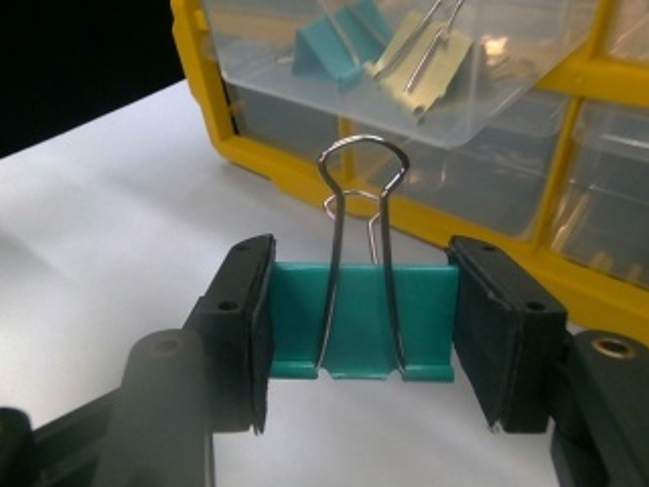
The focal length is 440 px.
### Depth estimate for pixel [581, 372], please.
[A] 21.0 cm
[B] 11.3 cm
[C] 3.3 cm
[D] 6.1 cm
D

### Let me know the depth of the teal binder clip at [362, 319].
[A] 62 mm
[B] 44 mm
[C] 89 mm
C

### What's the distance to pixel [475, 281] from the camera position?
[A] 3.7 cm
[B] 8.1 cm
B

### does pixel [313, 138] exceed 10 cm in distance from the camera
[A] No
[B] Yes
B

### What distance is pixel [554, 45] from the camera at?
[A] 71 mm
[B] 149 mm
B

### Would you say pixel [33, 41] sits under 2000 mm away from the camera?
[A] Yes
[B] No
A

